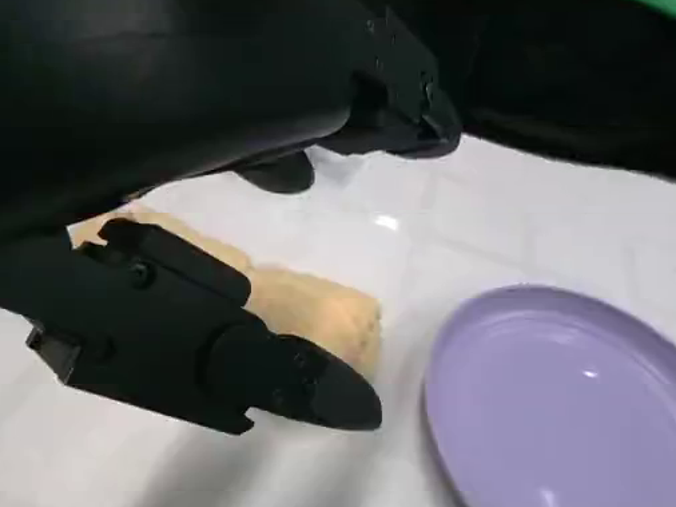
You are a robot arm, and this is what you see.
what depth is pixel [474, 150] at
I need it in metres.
0.523 m

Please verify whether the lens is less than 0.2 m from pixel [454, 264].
no

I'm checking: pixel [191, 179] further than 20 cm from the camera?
yes

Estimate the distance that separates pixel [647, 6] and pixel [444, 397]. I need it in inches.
24.9 in

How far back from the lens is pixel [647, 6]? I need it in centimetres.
65.6 cm

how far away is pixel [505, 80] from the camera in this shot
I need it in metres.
0.769 m

